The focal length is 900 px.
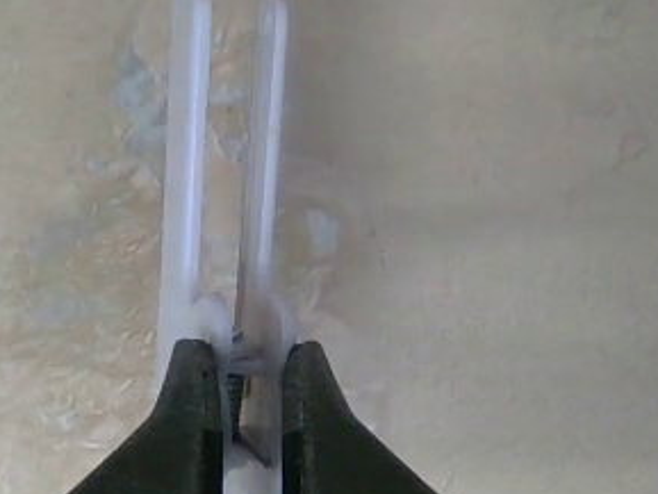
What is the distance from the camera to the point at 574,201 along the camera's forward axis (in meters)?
0.23

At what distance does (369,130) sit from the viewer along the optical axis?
0.713ft

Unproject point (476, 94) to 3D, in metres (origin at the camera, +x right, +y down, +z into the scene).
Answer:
(0.036, -0.037, 0.222)

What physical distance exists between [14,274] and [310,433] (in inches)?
4.88

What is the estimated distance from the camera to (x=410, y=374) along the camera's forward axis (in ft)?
0.76

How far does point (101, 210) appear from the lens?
0.20m

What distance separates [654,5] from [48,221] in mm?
158

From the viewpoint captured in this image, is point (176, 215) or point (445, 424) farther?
point (445, 424)

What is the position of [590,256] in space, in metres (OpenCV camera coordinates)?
(0.068, 0.002, 0.238)

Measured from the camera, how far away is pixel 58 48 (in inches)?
7.71

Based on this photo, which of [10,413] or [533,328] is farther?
[533,328]

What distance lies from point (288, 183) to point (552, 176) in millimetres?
68

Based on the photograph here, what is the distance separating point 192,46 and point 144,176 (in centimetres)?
3.4

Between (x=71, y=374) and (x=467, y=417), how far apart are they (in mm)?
103

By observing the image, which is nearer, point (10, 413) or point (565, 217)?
point (10, 413)

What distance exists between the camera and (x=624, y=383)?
0.814ft

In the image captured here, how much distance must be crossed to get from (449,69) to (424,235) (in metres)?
0.04

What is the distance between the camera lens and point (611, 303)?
24.2 centimetres

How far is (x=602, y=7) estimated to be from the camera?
226 millimetres

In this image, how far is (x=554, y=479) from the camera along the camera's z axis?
0.815ft

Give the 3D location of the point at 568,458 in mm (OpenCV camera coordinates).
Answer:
(65, 58, 248)
